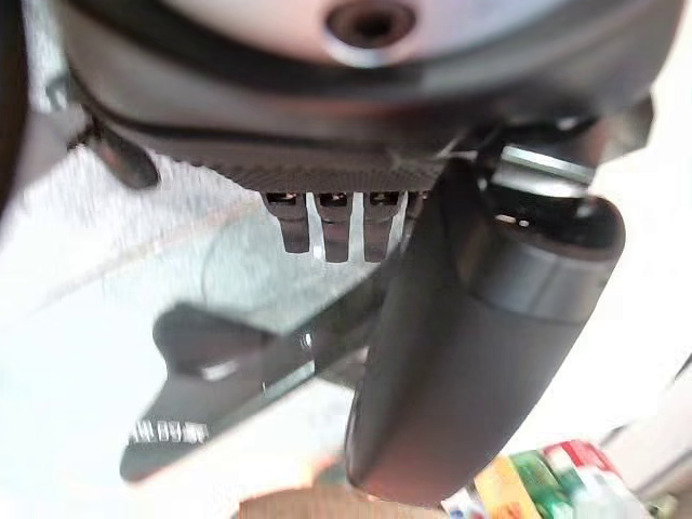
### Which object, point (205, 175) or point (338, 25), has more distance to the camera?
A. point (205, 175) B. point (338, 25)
A. point (205, 175)

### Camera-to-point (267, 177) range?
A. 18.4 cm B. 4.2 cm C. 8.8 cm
C. 8.8 cm

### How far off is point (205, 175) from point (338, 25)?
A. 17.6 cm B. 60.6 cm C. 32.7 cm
B. 60.6 cm

